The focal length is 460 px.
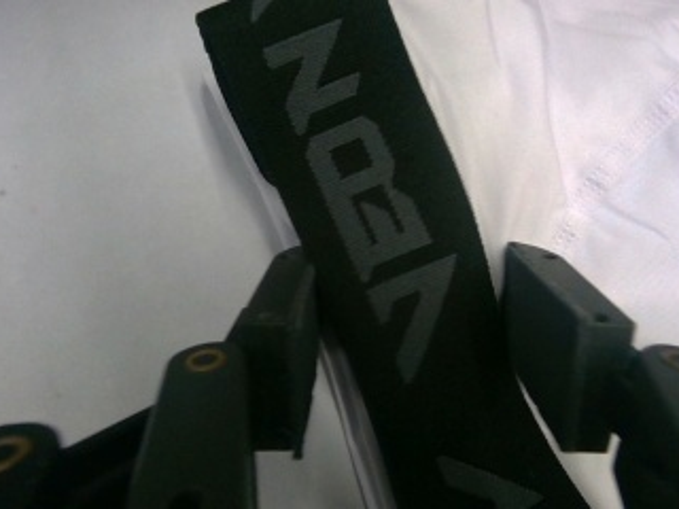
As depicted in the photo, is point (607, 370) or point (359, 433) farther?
point (359, 433)

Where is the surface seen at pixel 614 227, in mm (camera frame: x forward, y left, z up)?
(107, -67, 6)

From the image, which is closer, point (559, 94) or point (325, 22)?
point (325, 22)

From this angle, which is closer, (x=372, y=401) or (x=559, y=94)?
(x=372, y=401)

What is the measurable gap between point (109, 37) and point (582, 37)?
0.426ft

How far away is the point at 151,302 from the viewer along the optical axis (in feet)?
0.354

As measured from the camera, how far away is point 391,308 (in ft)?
0.280

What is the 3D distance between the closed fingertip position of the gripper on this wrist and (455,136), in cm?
4.3

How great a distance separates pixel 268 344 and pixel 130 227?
64 mm

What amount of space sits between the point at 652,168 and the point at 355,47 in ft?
0.272

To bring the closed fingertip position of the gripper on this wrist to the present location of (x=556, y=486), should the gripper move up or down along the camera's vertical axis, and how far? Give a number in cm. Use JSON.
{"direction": "down", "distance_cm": 3.2}

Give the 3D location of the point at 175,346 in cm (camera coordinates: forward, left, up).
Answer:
(10.6, 3.7, -2.1)

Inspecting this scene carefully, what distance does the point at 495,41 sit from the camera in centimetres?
12.8

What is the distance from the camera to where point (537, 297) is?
0.242 ft

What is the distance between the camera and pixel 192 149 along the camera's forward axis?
0.385 ft

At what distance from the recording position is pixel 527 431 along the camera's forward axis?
0.256ft

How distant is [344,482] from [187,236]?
0.218 feet

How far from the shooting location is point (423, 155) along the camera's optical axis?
0.091 m

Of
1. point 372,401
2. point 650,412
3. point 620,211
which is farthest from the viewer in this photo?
point 620,211

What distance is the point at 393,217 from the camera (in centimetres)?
8.8

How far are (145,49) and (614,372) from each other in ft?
0.426

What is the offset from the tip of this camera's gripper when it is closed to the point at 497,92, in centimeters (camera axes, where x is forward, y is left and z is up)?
(1.2, -2.7, 5.3)

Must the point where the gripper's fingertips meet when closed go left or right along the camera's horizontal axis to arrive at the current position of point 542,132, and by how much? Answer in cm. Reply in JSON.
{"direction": "right", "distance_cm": 3.7}

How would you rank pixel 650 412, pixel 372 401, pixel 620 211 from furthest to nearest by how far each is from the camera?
1. pixel 620 211
2. pixel 372 401
3. pixel 650 412

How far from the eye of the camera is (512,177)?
11.6 cm

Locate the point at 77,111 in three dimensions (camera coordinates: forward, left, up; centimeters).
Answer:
(11.9, 6.5, 3.6)

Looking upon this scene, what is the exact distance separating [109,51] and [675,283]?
154mm
